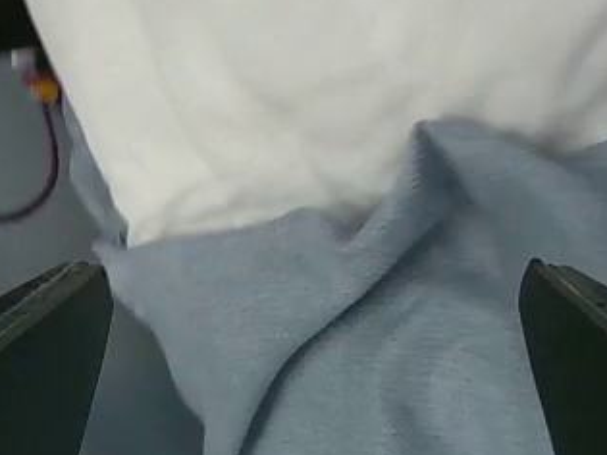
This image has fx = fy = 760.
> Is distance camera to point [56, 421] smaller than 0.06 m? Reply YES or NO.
NO
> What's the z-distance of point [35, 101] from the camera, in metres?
around 0.618 m
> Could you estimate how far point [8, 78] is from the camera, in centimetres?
around 64.2 cm
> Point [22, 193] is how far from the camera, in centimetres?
around 69.7 cm
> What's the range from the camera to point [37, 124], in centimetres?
around 62.8 cm
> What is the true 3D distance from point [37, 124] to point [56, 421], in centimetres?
around 54.9 cm
